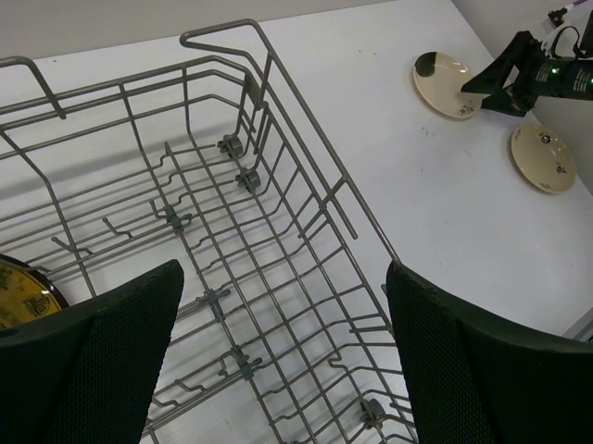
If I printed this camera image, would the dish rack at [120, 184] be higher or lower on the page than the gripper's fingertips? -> The dish rack at [120, 184] is higher in the camera image.
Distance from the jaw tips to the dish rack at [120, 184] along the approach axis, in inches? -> 9.7 in more.
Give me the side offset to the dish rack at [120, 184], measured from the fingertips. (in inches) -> Roughly 8.6 in to the left for the dish rack at [120, 184].
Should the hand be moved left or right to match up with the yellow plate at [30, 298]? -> My answer: left.
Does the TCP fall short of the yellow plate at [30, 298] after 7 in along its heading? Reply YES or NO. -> NO
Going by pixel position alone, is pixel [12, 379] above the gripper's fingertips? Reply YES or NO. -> NO.
